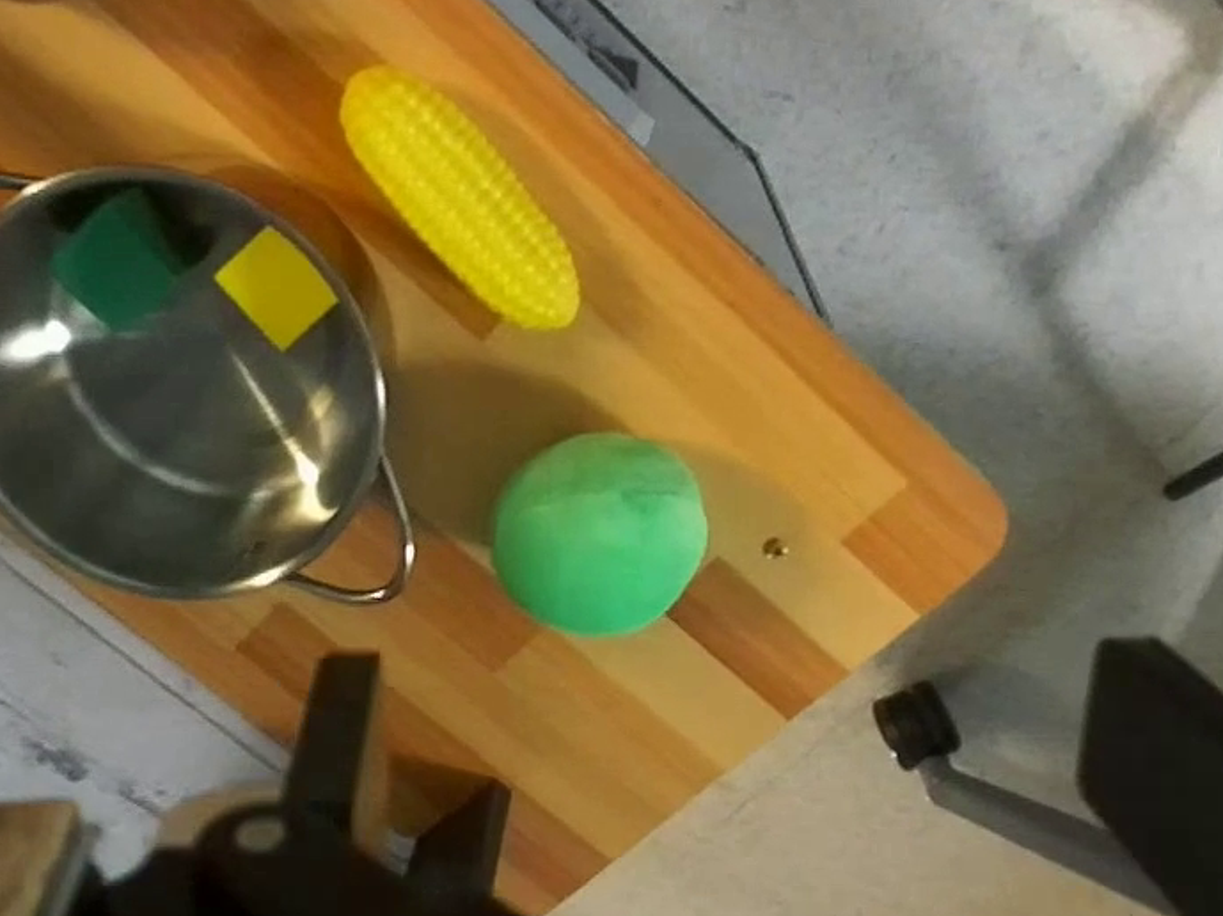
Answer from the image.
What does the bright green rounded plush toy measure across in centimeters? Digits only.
6.4
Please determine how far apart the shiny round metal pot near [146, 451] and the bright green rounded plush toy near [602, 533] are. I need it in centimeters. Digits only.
16.4
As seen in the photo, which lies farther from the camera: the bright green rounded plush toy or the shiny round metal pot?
shiny round metal pot
